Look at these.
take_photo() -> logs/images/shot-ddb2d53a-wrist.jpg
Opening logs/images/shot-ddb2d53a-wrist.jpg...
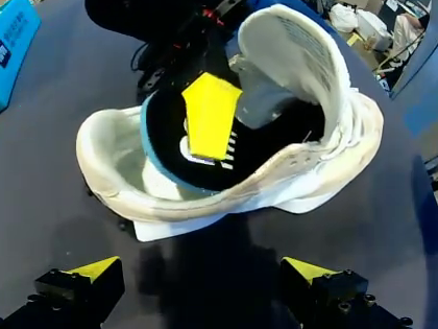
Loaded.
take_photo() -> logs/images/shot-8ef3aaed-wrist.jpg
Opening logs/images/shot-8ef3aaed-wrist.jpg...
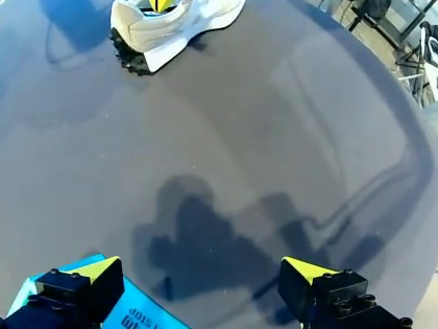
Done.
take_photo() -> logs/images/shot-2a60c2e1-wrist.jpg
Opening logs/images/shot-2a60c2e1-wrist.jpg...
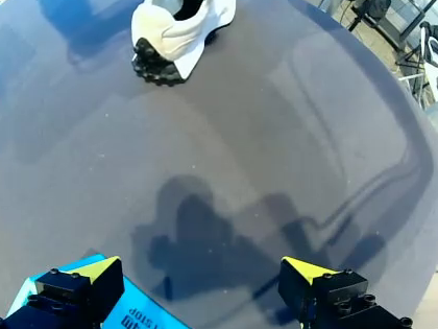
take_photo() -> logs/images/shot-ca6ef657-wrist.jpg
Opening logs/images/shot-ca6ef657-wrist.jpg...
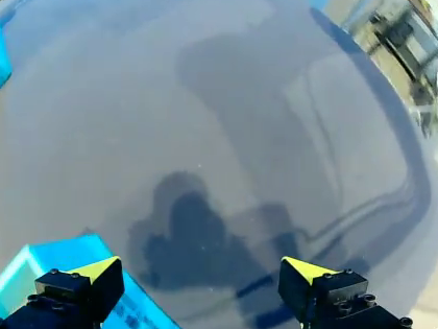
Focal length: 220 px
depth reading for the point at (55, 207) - 25.4 cm
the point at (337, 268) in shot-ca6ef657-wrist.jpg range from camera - 28.3 cm
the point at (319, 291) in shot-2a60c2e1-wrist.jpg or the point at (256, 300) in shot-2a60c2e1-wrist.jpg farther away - the point at (256, 300) in shot-2a60c2e1-wrist.jpg
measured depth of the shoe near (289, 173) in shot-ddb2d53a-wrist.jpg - 11.8 cm
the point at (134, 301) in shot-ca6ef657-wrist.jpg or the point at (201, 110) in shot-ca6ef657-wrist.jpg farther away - the point at (201, 110) in shot-ca6ef657-wrist.jpg
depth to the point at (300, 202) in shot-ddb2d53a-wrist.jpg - 18.7 cm
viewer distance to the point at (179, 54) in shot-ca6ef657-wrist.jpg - 32.5 cm
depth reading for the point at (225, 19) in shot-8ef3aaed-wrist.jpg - 31.9 cm
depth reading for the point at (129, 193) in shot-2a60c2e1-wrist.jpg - 26.4 cm
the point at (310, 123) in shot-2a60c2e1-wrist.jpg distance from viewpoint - 30.9 cm
